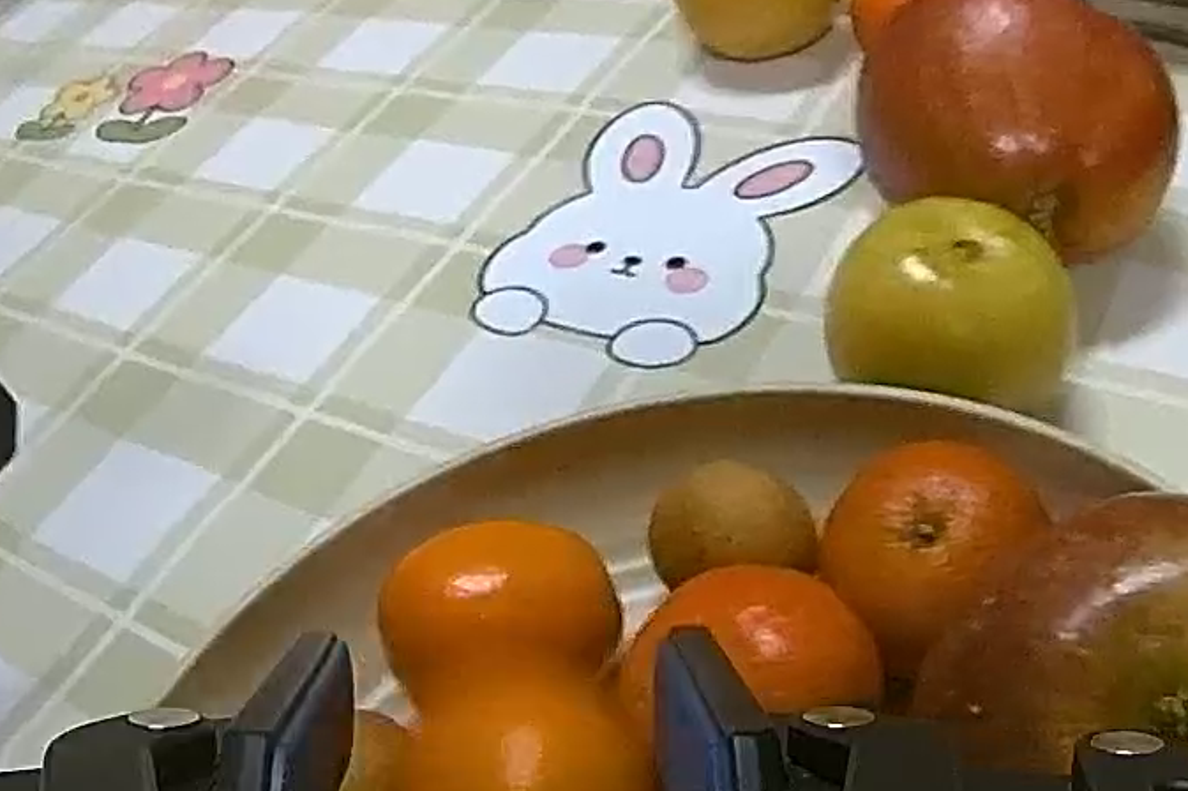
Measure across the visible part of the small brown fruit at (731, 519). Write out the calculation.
Real span ~ 2.7 cm
Edges: (646, 530), (811, 510)
Span in pixels = sqrt((811 - 646)**2 + (530 - 510)**2) = 166 px
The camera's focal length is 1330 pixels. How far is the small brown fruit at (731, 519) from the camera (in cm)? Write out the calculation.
Depth = focal length * real span / span in pixels = 1330 * 2.7 / 166 = 21.6 cm
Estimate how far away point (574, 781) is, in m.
0.145
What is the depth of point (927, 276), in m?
0.224
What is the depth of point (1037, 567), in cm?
15.0
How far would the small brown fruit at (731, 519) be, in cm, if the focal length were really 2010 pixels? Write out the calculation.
Depth = focal length * real span / span in pixels = 2010 * 2.7 / 166 = 32.7 cm
